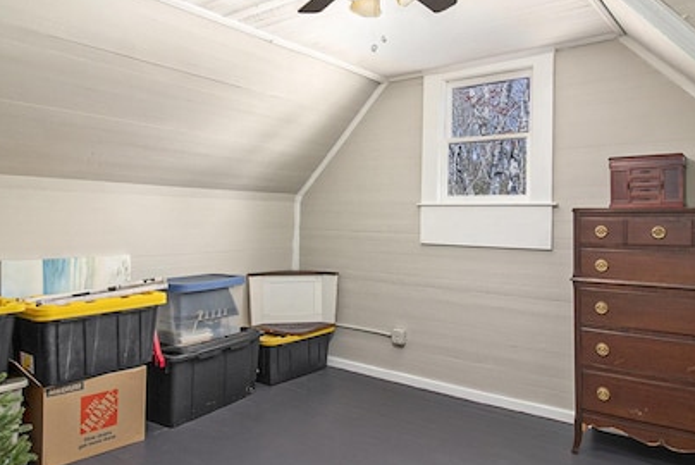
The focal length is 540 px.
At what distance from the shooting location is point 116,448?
3.01 m

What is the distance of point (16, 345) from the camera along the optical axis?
9.48 ft

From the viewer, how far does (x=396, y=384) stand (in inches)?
167

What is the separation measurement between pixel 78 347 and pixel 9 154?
119cm

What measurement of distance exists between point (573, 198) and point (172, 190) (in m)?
2.85

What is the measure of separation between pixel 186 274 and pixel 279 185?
1.15 m

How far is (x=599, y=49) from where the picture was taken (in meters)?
3.37

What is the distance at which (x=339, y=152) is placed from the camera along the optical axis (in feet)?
15.5

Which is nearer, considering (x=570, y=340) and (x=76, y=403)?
(x=76, y=403)

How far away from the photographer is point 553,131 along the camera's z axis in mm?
3553

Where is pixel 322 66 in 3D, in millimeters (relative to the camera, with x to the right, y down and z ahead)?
(-177, -1186, 3821)

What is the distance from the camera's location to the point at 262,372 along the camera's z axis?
4183 mm

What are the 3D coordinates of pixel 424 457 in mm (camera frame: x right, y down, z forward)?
(417, 1219, 2954)

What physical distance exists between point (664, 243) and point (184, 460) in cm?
272

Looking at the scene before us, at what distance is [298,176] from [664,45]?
296 centimetres

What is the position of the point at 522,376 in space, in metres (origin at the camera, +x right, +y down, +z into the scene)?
(1.18, 0.97, 3.66)

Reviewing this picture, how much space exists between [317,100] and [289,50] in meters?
0.64

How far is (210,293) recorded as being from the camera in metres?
3.83

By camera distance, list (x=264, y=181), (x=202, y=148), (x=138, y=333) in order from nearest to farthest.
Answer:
(x=138, y=333), (x=202, y=148), (x=264, y=181)

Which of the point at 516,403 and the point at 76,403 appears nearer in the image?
the point at 76,403

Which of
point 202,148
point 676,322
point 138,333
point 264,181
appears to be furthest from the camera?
point 264,181

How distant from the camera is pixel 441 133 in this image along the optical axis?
4.08m
